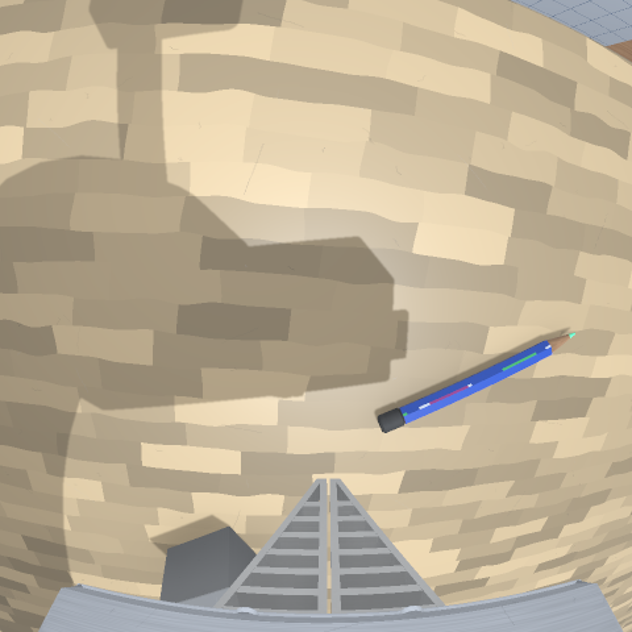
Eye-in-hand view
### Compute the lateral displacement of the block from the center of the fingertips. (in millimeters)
58 millimeters left

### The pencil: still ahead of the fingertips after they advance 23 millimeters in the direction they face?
yes

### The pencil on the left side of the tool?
no

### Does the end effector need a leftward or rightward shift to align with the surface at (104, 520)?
left

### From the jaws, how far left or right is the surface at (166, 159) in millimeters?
58 millimeters left

